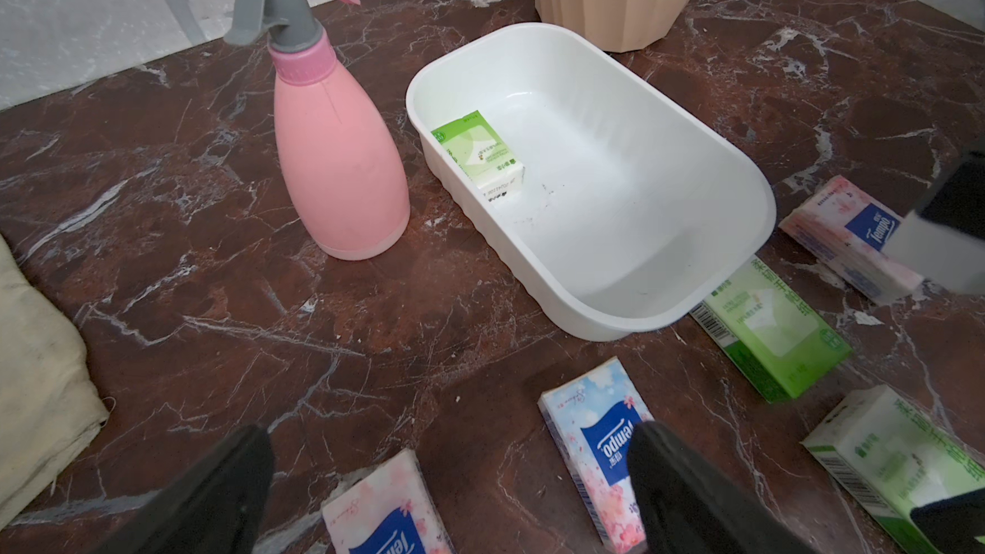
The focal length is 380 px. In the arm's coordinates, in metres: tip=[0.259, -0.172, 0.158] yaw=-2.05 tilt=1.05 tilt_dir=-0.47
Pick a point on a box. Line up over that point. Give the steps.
Box: at (840, 224)
Going straight down, the gripper lands at: (456, 471)
Error right in the picture ≈ 0.272 m
Error up in the picture ≈ 0.134 m
Picture right, in the arm's axes = (cos(yaw), sin(yaw)) = (cos(-2.05), sin(-2.05)) = (-0.461, -0.887)
Picture up, in the arm's axes = (-sin(yaw), cos(yaw)) = (0.887, -0.461)
Move = error right × picture right + error up × picture up = 0.272 × (-0.461, -0.887) + 0.134 × (0.887, -0.461) = (-0.007, -0.303) m
Goal = tip + move = (0.259, -0.172) + (-0.007, -0.303) = (0.252, -0.475) m
Distance to move = √((-0.007)² + (-0.303)²) = 0.303 m
Lined up to begin with (within 0.02 m)? 0.303 ≥ 0.02, so no
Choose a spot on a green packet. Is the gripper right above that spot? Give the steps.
Green packet: at (758, 320)
Going straight down, the gripper lands at: (456, 471)
Error right in the picture ≈ 0.187 m
Error up in the picture ≈ 0.071 m
Picture right, in the arm's axes = (cos(yaw), sin(yaw)) = (cos(-2.05), sin(-2.05)) = (-0.461, -0.887)
Picture up, in the arm's axes = (-sin(yaw), cos(yaw)) = (0.887, -0.461)
Move = error right × picture right + error up × picture up = 0.187 × (-0.461, -0.887) + 0.071 × (0.887, -0.461) = (-0.023, -0.199) m
Goal = tip + move = (0.259, -0.172) + (-0.023, -0.199) = (0.236, -0.371) m
Distance to move = √((-0.023)² + (-0.199)²) = 0.200 m
Lined up (within 0.02 m)? 0.200 ≥ 0.02, so no
